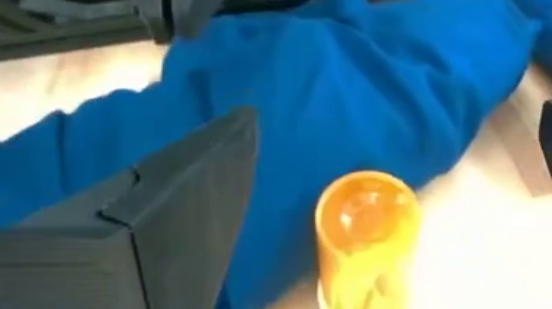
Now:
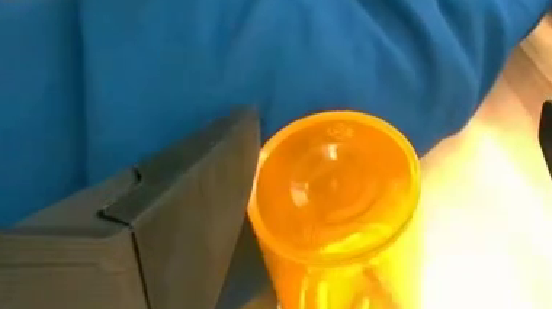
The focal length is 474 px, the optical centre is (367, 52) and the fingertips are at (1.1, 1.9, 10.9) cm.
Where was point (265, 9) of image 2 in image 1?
[312, 94]
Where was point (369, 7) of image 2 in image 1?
[382, 91]
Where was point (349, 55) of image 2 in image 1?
[366, 127]
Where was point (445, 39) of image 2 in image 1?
[434, 114]
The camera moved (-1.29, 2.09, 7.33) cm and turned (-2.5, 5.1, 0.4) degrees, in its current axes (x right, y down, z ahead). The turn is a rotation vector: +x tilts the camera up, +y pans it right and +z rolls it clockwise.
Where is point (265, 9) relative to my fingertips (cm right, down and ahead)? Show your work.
In image 1: (312, 94)
Lens distortion: small
With the camera's turn undone = (312, 94) rotated by (2.5, -5.1, -0.4) degrees = (269, 74)
Disparity in y = 74 - 9 = 65 px
Pixels from centre = 74 - 52 = 22 px
Depth = (focal length × move down - pixels from centre × move ahead) / disparity = (474 × 2.09 - 22 × 7.33) / 65 = (990.66 - 161.26) / 65 = 829.4 / 65 = 12.8 cm
Right of the camera = (x - centre x) × depth / focal length = (265 - 367) × 12.8 / 474 = -2.8 cm
Down from the camera = (y - centre y) × depth / focal length = (9 - 52) × 12.8 / 474 = -1.2 cm
Offset = (right, down, depth) - fingertips = (-2.8, -1.2, 12.8) - (1.1, 1.9, 10.9) = (-3.9, -3.1, 1.9) cm
Between the fingers? no
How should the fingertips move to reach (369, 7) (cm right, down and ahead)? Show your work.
In image 1: (382, 91)
Lens distortion: small
With the camera's turn undone = (382, 91) rotated by (2.5, -5.1, -0.4) degrees = (340, 70)
Disparity in y = 70 - 7 = 63 px
Pixels from centre = 70 - 52 = 18 px
Depth = (focal length × move down - pixels from centre × move ahead) / disparity = (474 × 2.09 - 18 × 7.33) / 63 = (990.66 - 131.94) / 63 = 858.72 / 63 = 13.6 cm
Right of the camera = (x - centre x) × depth / focal length = (369 - 367) × 13.6 / 474 = 0.1 cm
Down from the camera = (y - centre y) × depth / focal length = (7 - 52) × 13.6 / 474 = -1.3 cm
Offset = (right, down, depth) - fingertips = (0.1, -1.3, 13.6) - (1.1, 1.9, 10.9) = (-1.0, -3.2, 2.7) cm
Between the fingers? no
